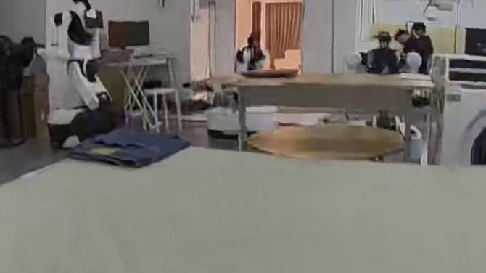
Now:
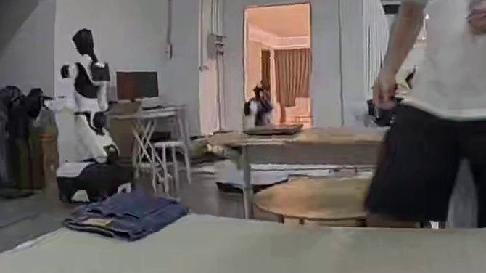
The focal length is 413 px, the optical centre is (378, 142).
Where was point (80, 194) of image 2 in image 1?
[72, 140]
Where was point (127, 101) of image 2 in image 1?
[118, 49]
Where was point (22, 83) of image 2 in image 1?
[14, 33]
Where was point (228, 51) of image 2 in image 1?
[220, 2]
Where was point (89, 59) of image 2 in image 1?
[83, 6]
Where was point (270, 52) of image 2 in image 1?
[261, 4]
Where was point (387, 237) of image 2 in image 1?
[383, 171]
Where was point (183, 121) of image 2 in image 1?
[173, 69]
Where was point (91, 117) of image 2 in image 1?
[84, 65]
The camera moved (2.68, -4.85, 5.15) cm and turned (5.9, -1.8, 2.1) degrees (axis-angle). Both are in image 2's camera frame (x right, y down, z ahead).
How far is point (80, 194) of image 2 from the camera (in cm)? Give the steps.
Same point in image 1: (72, 140)
Lens distortion: too large to triangulate
Estimated depth ≈ 301.0 cm
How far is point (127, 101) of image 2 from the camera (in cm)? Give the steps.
Same point in image 1: (118, 49)
Lens distortion: too large to triangulate
Estimated depth ≈ 460.4 cm
